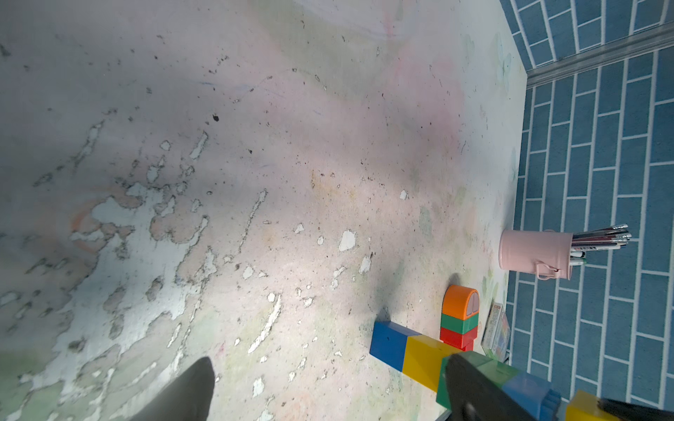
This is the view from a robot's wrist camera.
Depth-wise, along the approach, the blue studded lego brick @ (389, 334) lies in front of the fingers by 10.3 cm.
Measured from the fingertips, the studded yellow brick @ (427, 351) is 15.2 cm away.
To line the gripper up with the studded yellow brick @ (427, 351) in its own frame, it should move 8.6 cm to the right and 9.9 cm down.
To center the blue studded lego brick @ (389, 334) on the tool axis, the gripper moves 6.0 cm to the right and 10.9 cm down.
